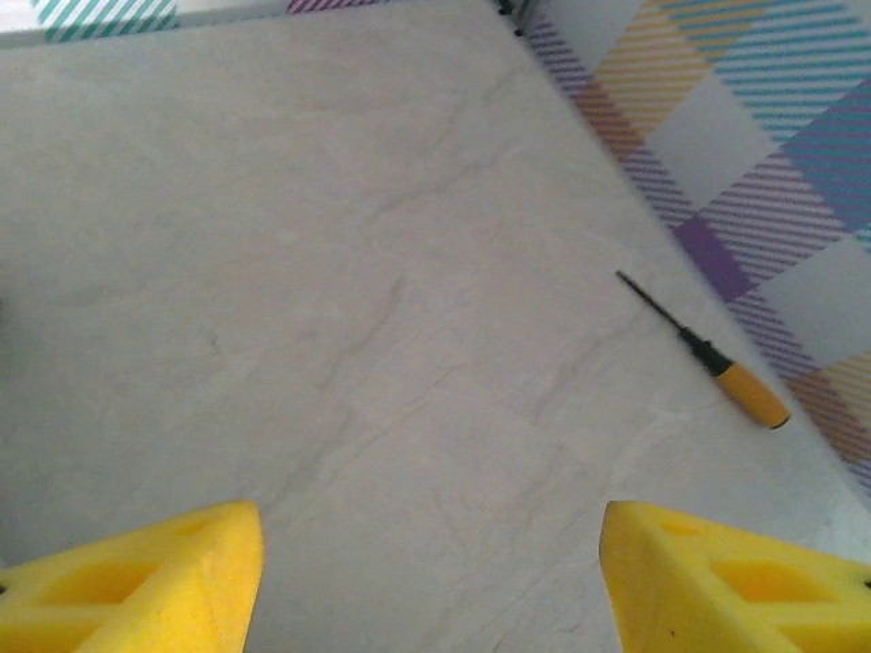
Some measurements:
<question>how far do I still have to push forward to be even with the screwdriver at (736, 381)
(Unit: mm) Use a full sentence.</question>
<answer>In the gripper's forward direction, the gap from the tips to the screwdriver at (736, 381) measures 266mm.</answer>
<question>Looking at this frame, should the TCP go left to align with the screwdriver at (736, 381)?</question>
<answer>no</answer>
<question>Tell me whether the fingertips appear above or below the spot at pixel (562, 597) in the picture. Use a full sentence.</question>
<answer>In the picture, the fingertips are above the spot at pixel (562, 597).</answer>
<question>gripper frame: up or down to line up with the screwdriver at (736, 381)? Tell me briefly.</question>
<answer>Shift down.</answer>
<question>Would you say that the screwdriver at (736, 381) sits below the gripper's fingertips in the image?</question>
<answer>No.</answer>
